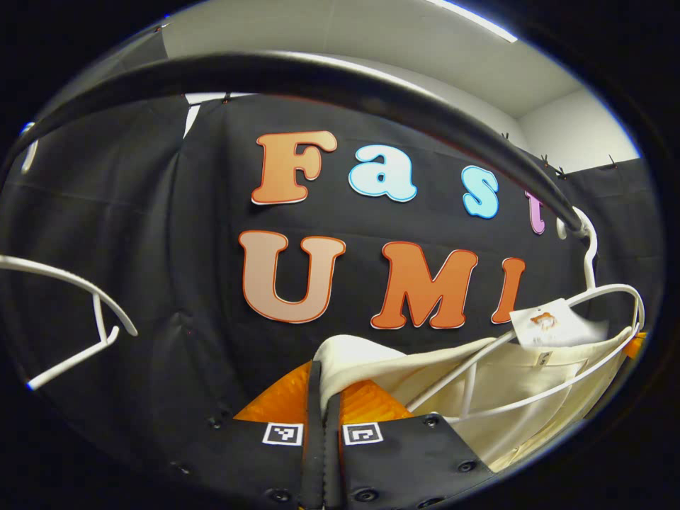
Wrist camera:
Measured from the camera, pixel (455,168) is 77.0 cm away.
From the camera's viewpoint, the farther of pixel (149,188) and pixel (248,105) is pixel (248,105).
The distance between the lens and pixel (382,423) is 6.6 cm.
